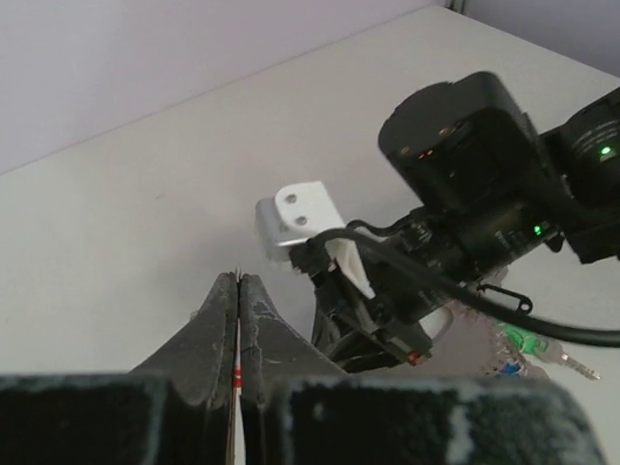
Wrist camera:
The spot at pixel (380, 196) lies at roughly 603 mm from the camera.
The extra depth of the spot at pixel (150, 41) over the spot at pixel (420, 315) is 324 mm.
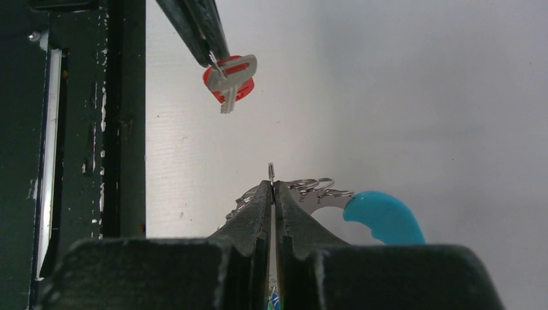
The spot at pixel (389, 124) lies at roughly 280 mm from the camera.
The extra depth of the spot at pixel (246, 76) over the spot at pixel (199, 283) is 97 mm.
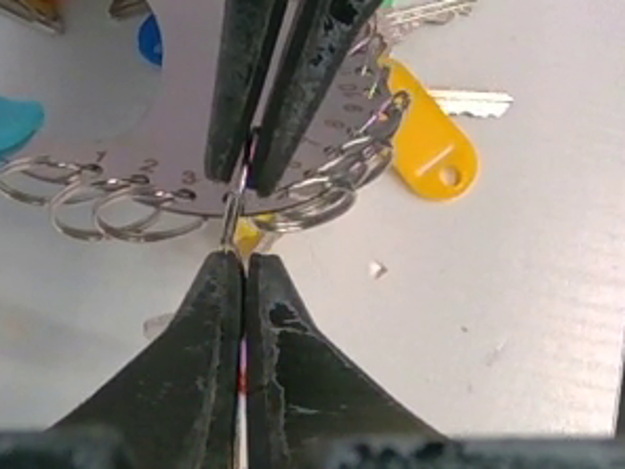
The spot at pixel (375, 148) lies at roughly 180 mm from the camera.
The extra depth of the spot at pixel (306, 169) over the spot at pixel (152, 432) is 93 mm.
